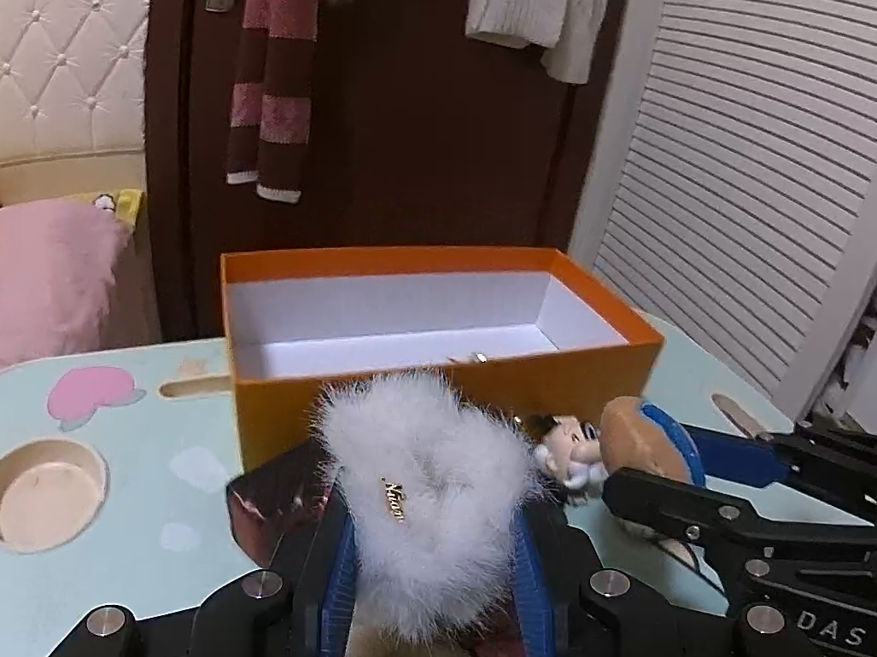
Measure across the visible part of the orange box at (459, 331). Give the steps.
Physical size ≈ 26.0 cm
Endpoints: (231, 362), (633, 309)
Size in the image = √((633 − 231)² + (362 − 309)²) = 405 px
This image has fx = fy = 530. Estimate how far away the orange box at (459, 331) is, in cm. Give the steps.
Distance = focal length × physical size ÷ size in the image = 530 × 26.0 ÷ 405 = 34.0 cm
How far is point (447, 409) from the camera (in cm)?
12.4
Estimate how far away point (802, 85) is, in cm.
50.7
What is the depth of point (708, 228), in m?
0.719
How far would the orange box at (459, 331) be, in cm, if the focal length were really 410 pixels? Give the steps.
Distance = focal length × physical size ÷ size in the image = 410 × 26.0 ÷ 405 = 26.3 cm
